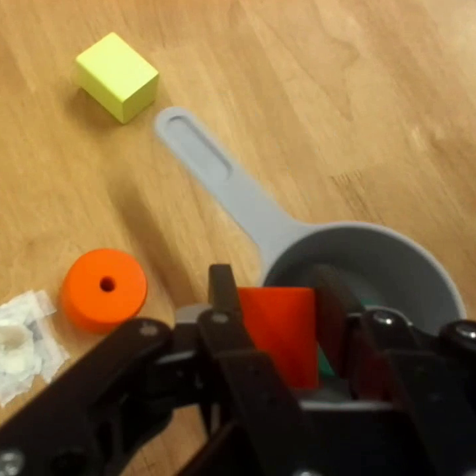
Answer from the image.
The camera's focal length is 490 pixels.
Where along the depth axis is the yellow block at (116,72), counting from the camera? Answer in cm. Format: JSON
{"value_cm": 25.0}
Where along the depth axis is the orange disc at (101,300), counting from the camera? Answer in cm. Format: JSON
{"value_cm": 21.6}
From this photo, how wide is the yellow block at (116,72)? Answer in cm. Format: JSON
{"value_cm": 4.4}
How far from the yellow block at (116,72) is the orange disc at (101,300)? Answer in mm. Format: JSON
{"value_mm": 118}
